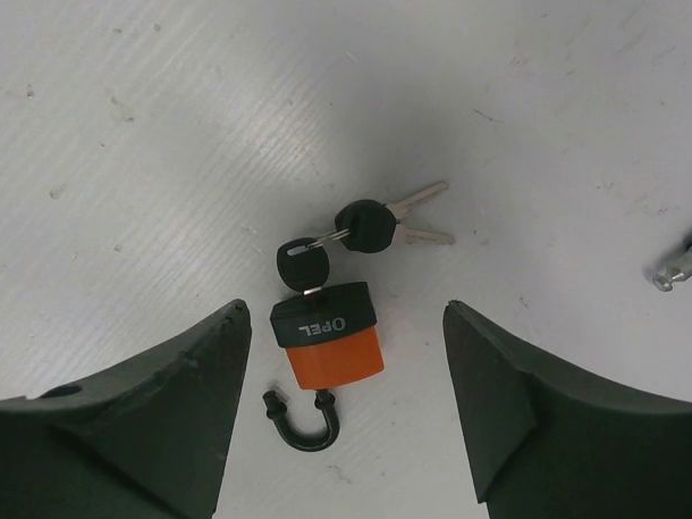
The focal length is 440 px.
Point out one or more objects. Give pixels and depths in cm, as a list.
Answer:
- orange padlock [330,348]: 19.5 cm
- black-headed key [300,262]: 19.3 cm
- black shackle [307,445]: 22.8 cm

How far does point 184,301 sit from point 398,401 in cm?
11.8

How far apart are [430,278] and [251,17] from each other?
5.46 inches

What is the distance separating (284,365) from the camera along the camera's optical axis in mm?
222

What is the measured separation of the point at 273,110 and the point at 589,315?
0.179 meters

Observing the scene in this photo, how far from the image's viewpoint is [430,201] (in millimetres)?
202

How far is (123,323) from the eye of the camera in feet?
0.708

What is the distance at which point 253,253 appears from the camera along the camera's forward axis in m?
0.208

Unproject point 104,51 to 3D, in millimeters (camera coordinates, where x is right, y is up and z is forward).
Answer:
(-102, 88, 185)

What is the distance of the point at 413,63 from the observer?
0.187m

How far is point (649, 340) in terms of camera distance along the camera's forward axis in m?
0.219

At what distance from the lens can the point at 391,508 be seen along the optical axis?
244mm

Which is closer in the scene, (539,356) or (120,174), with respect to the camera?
(539,356)

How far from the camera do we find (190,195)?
7.90 inches

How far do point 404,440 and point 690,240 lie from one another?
17.2cm

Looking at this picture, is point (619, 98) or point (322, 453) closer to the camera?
point (619, 98)

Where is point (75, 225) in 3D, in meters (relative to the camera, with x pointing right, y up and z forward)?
(-0.125, 0.016, 0.204)

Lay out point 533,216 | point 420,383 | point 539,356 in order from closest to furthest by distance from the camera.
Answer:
point 539,356 < point 533,216 < point 420,383
